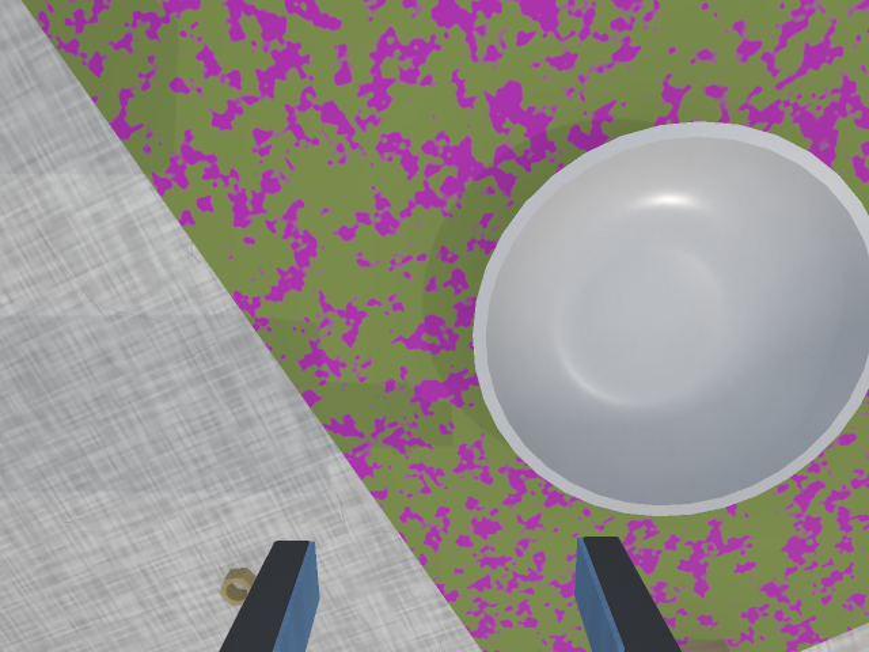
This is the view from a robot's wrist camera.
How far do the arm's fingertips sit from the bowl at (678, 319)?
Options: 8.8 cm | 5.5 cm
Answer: 8.8 cm
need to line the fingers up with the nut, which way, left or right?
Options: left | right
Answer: left
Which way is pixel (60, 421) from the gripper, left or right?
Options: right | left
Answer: left
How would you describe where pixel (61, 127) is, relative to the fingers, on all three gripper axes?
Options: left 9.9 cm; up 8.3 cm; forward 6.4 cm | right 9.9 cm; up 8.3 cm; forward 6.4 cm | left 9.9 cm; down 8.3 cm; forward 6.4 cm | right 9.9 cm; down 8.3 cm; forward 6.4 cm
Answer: left 9.9 cm; up 8.3 cm; forward 6.4 cm
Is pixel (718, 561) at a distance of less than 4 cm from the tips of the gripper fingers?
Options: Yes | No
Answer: No
